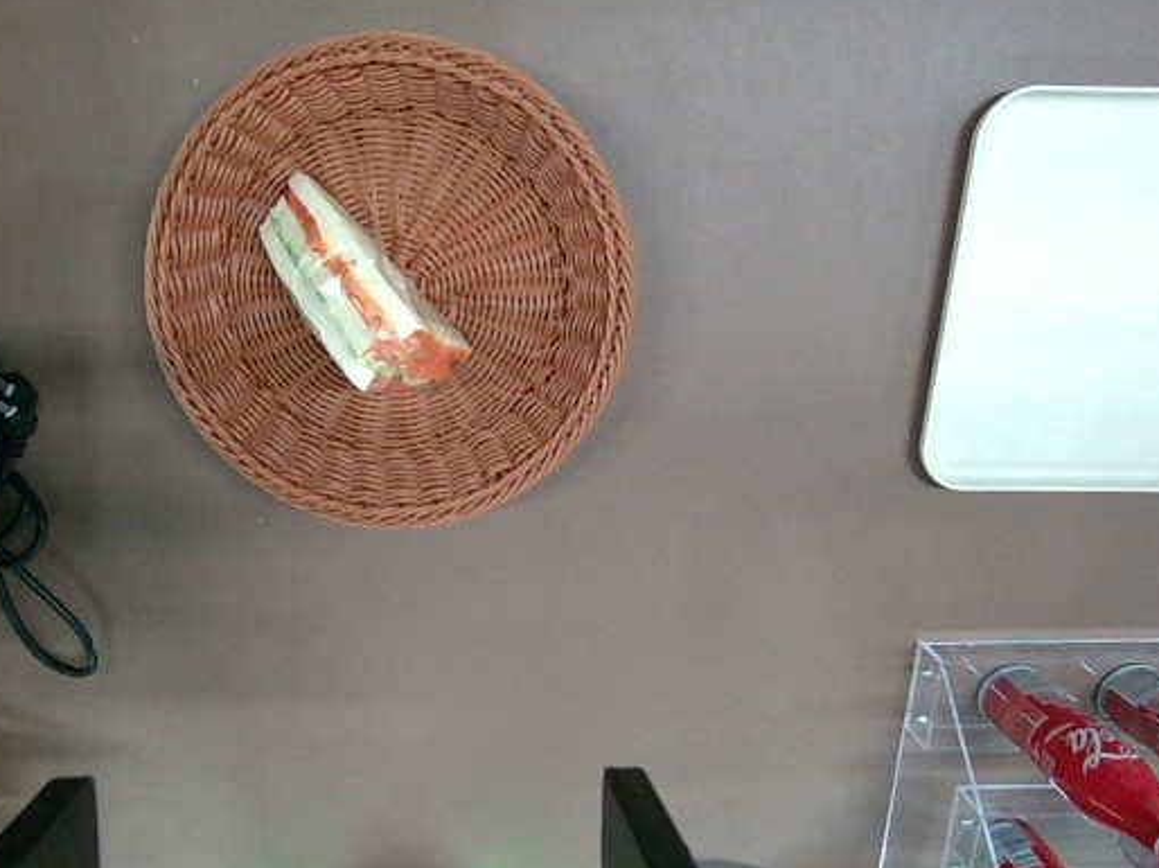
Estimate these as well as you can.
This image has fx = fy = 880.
If this image were displayed mirrored, would the triangular white-bread sandwich seen at [377, 328] show up on the right or left half?
Answer:
right
Which of the image's two halves, right or left, should you print if you want the triangular white-bread sandwich seen at [377, 328] out of the print?
Answer:
right
